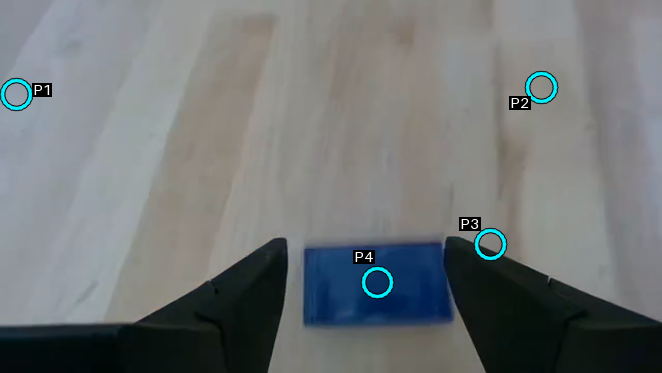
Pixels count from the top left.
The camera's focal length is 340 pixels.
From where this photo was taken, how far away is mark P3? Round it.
6 inches

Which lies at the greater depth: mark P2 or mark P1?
mark P1

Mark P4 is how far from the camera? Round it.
6 inches

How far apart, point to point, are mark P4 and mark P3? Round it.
2 inches

